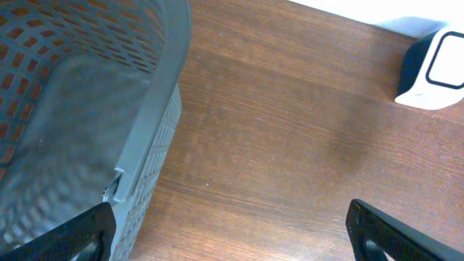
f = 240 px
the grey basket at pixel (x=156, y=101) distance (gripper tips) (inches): 3.8
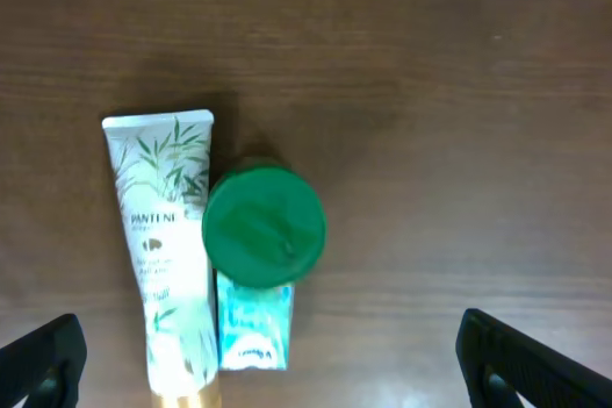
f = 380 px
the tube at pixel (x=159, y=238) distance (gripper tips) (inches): 6.3
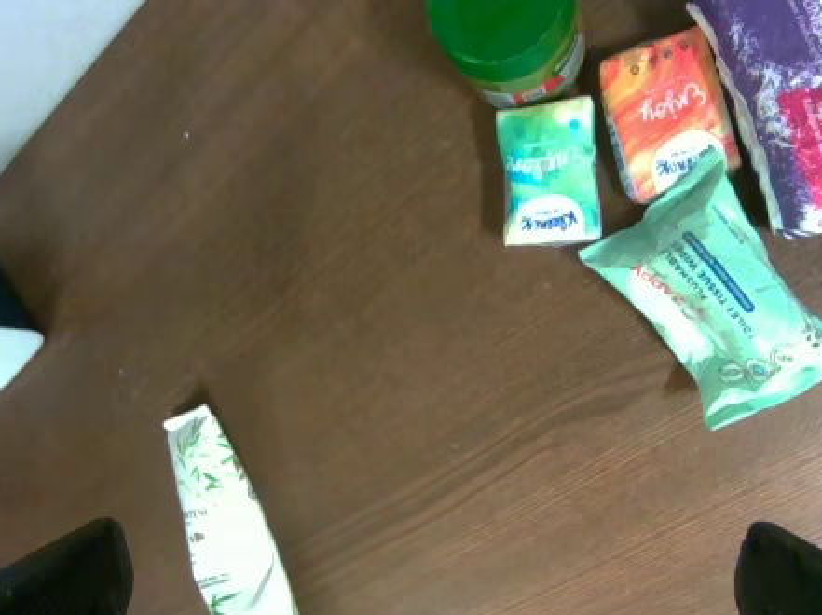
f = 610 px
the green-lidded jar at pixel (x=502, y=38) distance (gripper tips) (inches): 9.7
